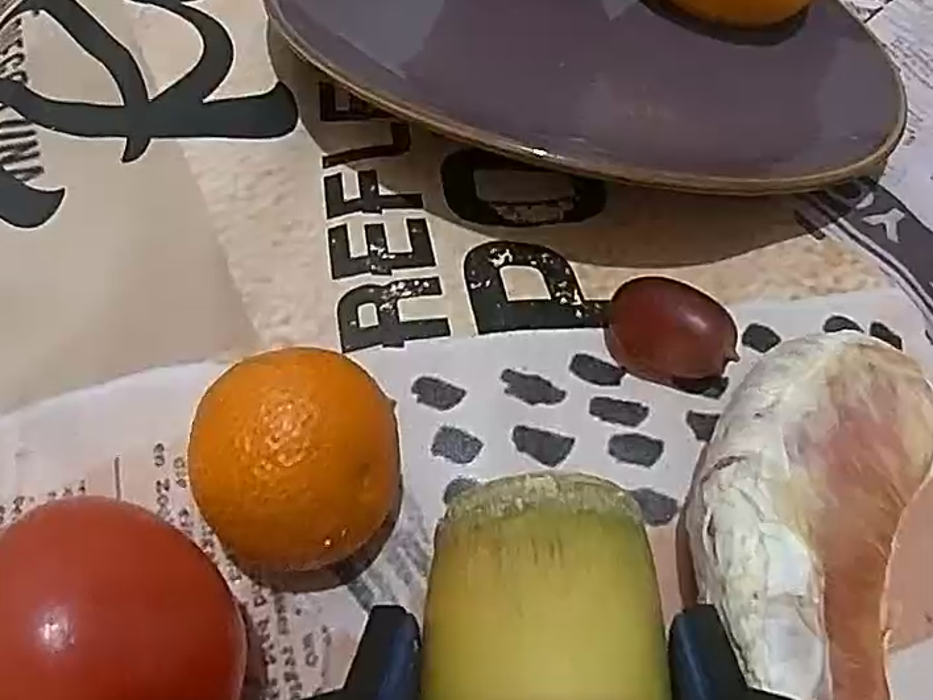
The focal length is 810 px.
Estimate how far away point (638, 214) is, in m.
0.197
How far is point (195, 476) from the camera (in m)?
0.122
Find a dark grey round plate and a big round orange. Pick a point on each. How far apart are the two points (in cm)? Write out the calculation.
Dark grey round plate: at (573, 69), depth ≈ 22.0 cm
Big round orange: at (295, 450), depth ≈ 12.1 cm
Offset across the image ≈ 11.6 cm
Depth offset = 22.0 - 12.1 = 9.9 cm
Straight-line distance = √(offset across the image² + depth offset²) = √(11.6² + 9.9²) = 15.3 cm
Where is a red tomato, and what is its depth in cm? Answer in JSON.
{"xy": [90, 658], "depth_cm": 9.1}
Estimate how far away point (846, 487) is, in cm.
14.5
